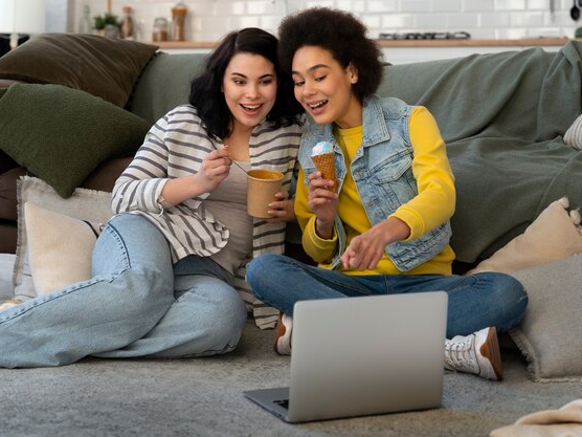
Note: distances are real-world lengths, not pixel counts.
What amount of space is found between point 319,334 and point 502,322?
0.72m

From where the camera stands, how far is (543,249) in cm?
270

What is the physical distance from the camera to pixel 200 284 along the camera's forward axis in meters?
2.54

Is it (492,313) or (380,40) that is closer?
(492,313)

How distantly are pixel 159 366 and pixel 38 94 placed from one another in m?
1.28

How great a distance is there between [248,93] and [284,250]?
51 centimetres

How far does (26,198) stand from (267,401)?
1.45 meters

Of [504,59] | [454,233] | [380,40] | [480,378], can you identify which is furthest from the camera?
[380,40]

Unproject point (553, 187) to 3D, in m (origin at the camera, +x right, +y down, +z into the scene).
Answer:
(0.73, -0.09, 2.82)

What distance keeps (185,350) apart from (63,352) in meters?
0.29

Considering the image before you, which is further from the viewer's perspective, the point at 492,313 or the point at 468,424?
the point at 492,313

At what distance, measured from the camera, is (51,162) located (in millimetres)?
3152

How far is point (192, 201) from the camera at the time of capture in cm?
265

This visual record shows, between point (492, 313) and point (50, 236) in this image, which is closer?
point (492, 313)

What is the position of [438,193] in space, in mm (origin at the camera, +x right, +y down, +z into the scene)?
(333, -57, 2284)

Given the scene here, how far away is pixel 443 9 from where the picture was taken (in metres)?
6.00

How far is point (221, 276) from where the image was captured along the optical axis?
2.69 metres

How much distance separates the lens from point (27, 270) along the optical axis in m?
2.99

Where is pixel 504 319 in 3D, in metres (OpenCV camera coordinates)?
(0.50, 0.24, 2.37)

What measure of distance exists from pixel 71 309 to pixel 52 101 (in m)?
1.14

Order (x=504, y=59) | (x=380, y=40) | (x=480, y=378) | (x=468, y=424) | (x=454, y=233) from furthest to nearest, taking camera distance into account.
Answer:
(x=380, y=40), (x=504, y=59), (x=454, y=233), (x=480, y=378), (x=468, y=424)

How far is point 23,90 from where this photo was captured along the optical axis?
129 inches

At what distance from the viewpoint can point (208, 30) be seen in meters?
6.50
